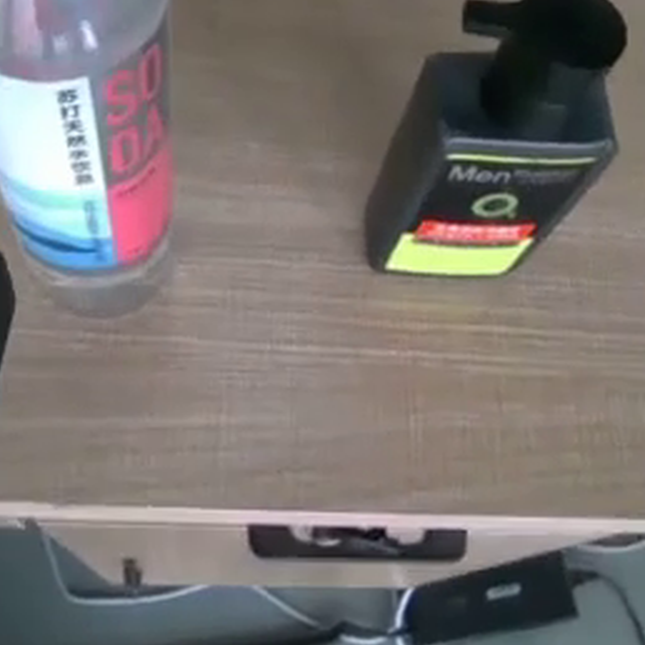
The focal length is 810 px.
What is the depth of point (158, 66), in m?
0.21
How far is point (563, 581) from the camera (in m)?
1.08
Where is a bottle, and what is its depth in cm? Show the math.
Pixel: (503, 146)
Edge pixels: (411, 99), (596, 177)
Span in pixels = √((596 - 411)² + (177 - 99)²) = 201 px
True span ≈ 6.8 cm
Depth = focal length · true span / span in pixels = 810 · 6.8 / 201 = 27.4 cm
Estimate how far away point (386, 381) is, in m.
0.33
